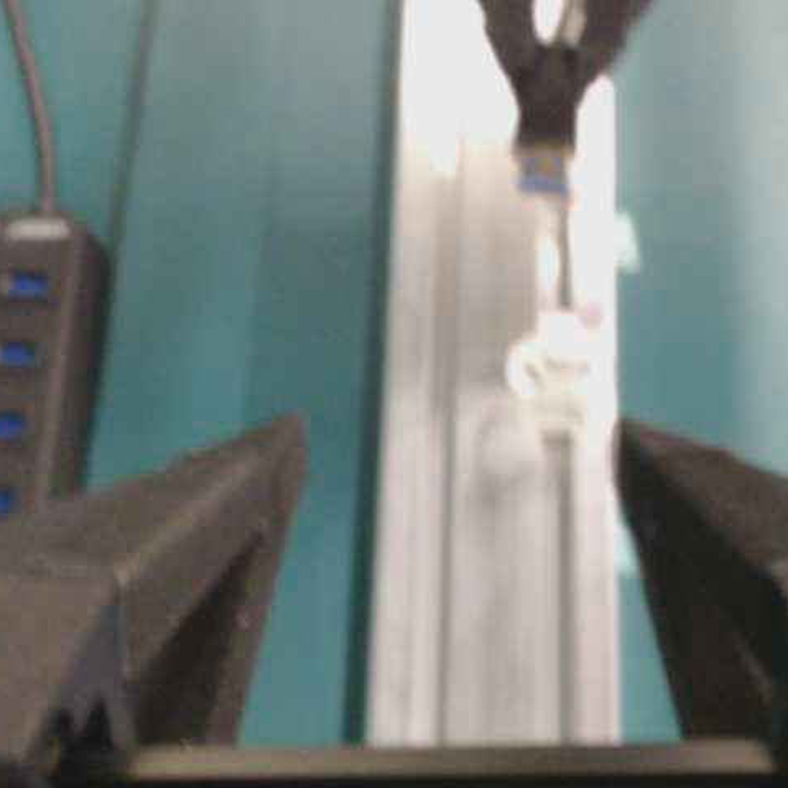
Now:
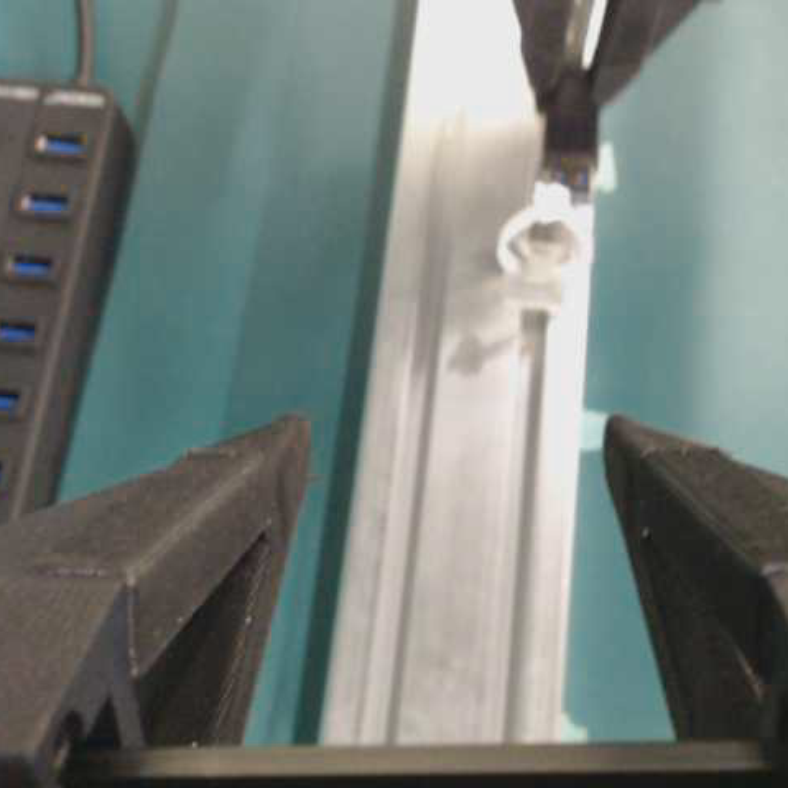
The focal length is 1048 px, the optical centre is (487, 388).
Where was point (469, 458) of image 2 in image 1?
[495, 604]
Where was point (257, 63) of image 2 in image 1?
[234, 158]
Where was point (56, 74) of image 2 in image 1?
[21, 192]
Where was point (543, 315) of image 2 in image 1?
[565, 438]
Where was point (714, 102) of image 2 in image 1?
[742, 153]
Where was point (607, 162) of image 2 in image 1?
[628, 239]
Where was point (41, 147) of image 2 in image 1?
[7, 284]
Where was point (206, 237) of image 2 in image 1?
[193, 363]
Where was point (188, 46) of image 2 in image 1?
[159, 146]
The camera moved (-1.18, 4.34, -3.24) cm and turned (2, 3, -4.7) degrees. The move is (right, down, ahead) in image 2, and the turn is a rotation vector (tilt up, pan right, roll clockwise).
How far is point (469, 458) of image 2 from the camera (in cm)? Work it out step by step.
Same point in image 1: (495, 604)
Lens distortion: small
Without the rotation = (495, 604) rotated by (-2, -3, 4.7) degrees = (421, 640)
Parallax in y = 640 − 458 = 182 px
Pixels from centre = 640 − 388 = 252 px
Depth = (focal length × move down − pixels from centre × move ahead) / parallax = (1048 × 4.34 − 252 × (-3.24)) / 182 = (4548.32 − (-816.48)) / 182 = 5364.8 / 182 = 29.5 cm
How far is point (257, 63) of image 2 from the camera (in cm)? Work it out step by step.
Same point in image 1: (234, 158)
Lens distortion: small
Without the rotation = (234, 158) rotated by (-2, -3, 4.7) degrees = (196, 171)
Parallax in y = 171 − 63 = 108 px
Pixels from centre = 171 − 388 = -217 px
Depth = (focal length × move down − pixels from centre × move ahead) / parallax = (1048 × 4.34 − (-217) × (-3.24)) / 108 = (4548.32 − 703.08) / 108 = 3845.24 / 108 = 35.6 cm
